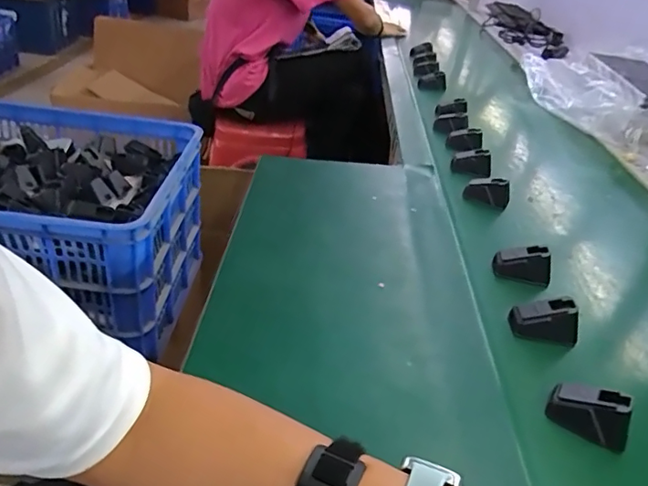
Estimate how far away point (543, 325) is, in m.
0.56
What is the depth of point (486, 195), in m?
0.84
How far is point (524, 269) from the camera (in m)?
0.67
